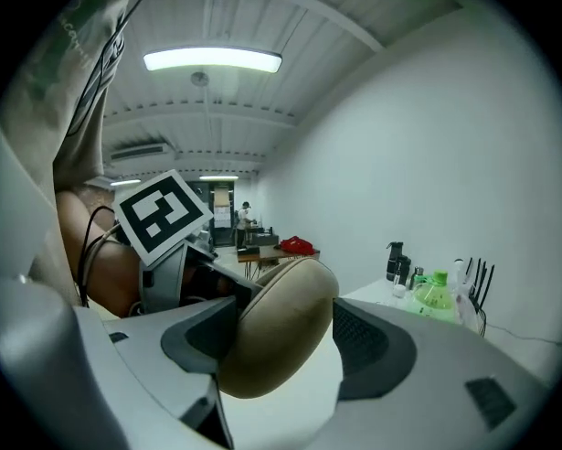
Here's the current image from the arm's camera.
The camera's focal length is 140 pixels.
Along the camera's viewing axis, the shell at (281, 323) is 7 cm out.
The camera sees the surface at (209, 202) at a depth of 476 cm.
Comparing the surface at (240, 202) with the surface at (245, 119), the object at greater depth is the surface at (240, 202).
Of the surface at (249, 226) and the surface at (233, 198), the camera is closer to the surface at (249, 226).
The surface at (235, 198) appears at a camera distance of 481 cm.
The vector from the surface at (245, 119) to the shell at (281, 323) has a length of 257 cm.
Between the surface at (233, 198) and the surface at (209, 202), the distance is 91 cm.
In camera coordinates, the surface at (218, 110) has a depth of 167 cm.
